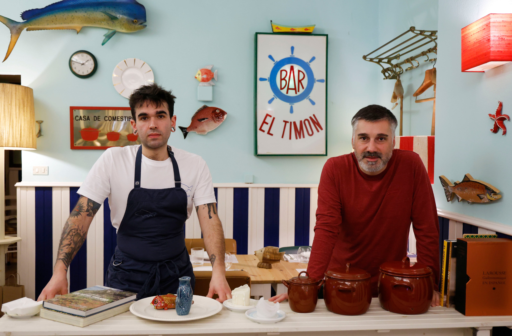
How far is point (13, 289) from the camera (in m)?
3.22
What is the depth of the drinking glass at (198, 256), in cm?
243.4
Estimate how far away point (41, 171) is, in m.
3.52
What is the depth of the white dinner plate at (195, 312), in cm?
129.1
